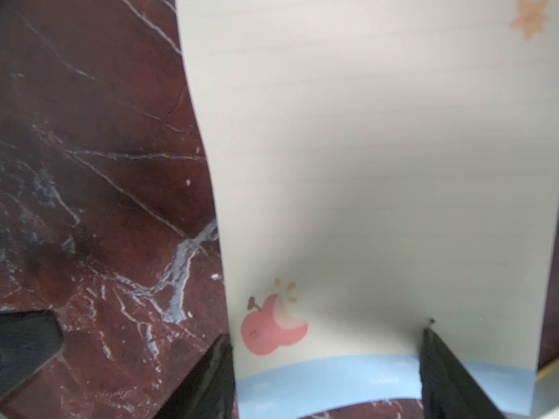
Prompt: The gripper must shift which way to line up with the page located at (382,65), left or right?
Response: Right

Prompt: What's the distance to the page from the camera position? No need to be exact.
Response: 77 mm

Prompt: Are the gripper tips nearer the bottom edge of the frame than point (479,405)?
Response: No

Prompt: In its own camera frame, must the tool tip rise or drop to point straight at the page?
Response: Up

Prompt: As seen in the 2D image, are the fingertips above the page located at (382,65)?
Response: No

